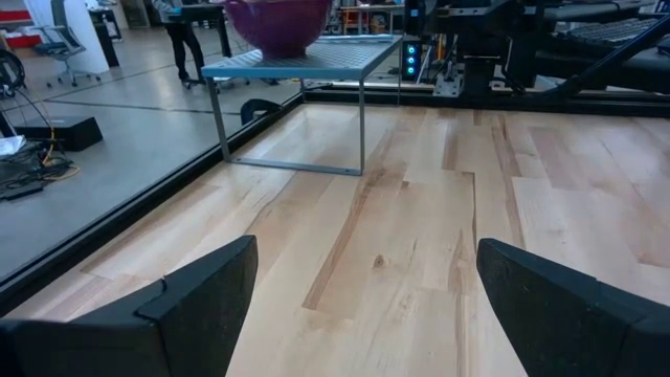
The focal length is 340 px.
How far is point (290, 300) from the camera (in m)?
0.360
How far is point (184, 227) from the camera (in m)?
0.470
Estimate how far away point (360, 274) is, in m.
0.380
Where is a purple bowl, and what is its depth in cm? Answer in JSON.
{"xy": [280, 25], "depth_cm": 51.7}
